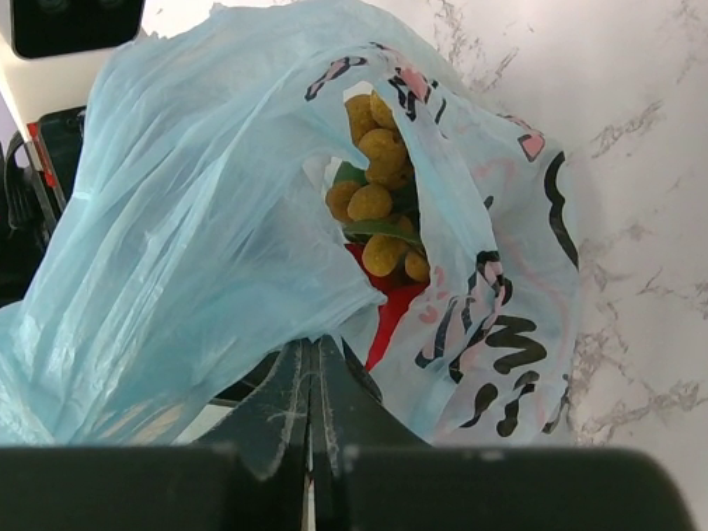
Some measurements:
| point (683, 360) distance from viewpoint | 0.272 metres |
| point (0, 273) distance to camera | 0.229 metres |
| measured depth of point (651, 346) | 0.281 metres |
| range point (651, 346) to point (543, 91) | 0.156 metres |
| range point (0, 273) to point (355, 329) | 0.179 metres |
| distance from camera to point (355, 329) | 0.140 metres |
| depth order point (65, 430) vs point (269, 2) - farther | point (269, 2) |
